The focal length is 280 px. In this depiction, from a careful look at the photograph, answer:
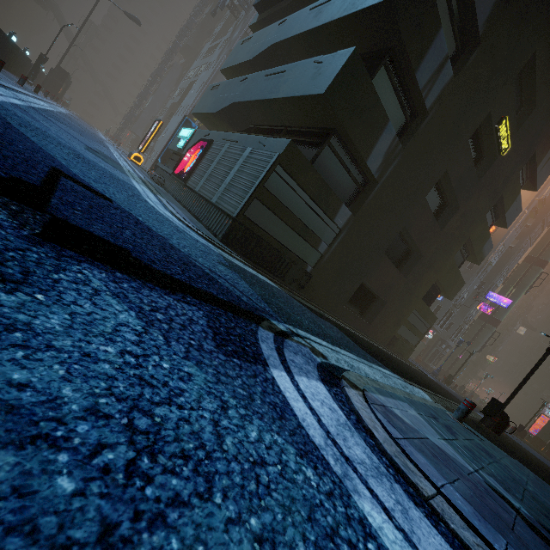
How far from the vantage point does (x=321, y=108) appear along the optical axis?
27.2ft

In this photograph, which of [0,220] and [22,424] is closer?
[22,424]

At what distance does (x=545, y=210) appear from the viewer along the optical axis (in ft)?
103

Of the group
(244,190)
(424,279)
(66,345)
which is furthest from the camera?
(424,279)

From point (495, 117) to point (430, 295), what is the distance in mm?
10096

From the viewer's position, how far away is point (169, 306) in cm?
193

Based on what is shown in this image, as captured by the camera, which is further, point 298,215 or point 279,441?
point 298,215

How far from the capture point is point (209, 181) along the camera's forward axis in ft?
33.4

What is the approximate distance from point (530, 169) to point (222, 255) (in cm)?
2113

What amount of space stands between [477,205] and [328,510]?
18.1 m

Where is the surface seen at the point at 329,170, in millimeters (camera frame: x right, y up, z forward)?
(1877, 3592, 9461)

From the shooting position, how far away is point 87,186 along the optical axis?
3.62 metres

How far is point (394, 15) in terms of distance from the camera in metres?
7.72

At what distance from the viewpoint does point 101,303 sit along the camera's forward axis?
1.42 metres

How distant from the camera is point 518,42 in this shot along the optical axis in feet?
35.6

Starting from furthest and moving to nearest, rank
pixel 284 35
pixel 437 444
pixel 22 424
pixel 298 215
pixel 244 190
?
pixel 284 35 → pixel 298 215 → pixel 244 190 → pixel 437 444 → pixel 22 424

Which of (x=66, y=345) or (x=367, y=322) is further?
(x=367, y=322)

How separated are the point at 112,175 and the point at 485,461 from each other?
8.62 metres

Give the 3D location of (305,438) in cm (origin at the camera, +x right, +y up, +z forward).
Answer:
(17, -91, 152)

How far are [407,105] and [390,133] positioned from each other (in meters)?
1.61

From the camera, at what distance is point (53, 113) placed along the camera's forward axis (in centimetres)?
1225

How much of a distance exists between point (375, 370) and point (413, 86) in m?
9.60

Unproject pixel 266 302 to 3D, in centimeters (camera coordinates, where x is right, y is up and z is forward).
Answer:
(-13, -44, 448)
